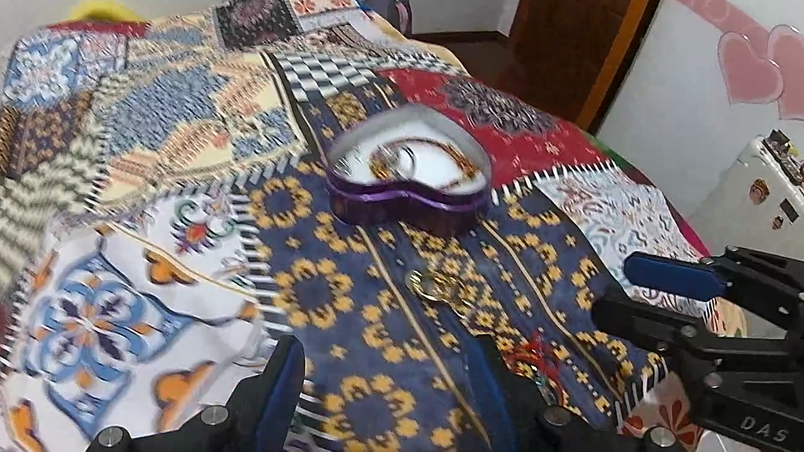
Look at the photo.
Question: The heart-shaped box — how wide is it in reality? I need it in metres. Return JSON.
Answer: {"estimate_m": 0.098}

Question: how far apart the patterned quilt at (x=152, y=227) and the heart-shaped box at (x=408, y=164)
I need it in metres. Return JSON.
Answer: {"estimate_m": 0.171}

